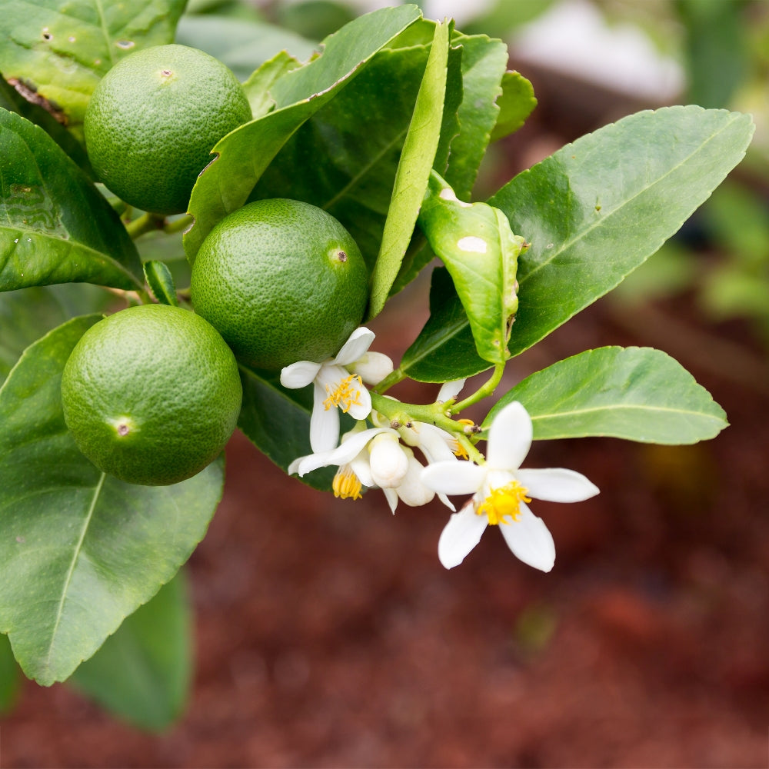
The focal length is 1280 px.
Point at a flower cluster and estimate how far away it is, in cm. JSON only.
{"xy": [437, 452], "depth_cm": 33.6}
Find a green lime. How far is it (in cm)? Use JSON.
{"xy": [151, 394], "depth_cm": 31.7}
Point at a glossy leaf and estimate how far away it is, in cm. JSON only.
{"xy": [600, 214], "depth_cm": 34.9}
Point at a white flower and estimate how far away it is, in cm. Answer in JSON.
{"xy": [504, 494], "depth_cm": 31.8}
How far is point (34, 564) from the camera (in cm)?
34.4
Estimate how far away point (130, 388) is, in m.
0.316
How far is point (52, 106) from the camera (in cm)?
37.8
